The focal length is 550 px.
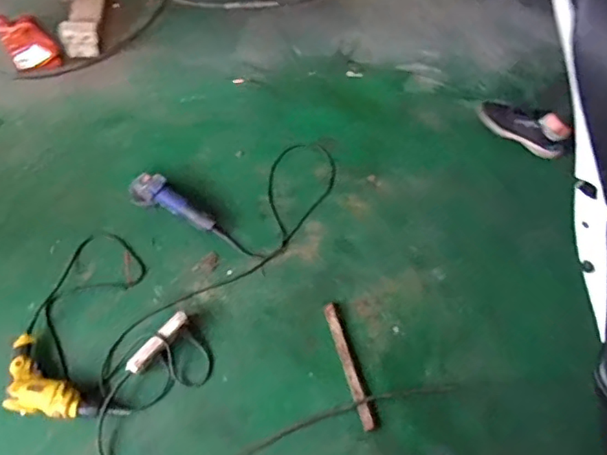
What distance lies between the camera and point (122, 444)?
4.274 ft

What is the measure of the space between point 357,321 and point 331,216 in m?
0.334

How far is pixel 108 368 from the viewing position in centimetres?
139.4

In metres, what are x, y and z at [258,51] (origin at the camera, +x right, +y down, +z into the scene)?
(-0.184, -0.719, 2.252)

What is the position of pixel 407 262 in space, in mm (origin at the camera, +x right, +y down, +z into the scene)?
(294, 97, 1528)

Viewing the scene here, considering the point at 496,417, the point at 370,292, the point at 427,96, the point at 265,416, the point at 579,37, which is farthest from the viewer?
the point at 427,96

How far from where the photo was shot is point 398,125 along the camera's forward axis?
1.911 m

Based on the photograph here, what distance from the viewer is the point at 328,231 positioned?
159.8 cm

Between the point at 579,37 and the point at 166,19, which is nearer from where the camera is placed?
the point at 579,37

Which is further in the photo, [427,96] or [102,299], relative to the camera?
[427,96]

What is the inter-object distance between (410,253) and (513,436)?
545 mm

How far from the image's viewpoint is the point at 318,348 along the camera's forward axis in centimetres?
140.2

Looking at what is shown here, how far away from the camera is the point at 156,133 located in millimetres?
2064

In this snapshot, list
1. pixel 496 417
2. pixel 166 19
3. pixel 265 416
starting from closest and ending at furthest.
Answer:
pixel 496 417 < pixel 265 416 < pixel 166 19

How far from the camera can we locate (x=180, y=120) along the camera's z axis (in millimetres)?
2040

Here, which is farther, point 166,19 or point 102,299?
point 166,19

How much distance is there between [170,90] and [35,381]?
111.2cm

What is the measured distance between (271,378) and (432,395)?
1.296 feet

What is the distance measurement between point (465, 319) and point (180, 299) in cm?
75.6

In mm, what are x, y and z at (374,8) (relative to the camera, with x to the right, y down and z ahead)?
(261, -805, 1986)

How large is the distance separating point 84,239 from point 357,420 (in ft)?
2.967

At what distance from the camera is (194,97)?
6.587ft

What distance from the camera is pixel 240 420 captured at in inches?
53.06
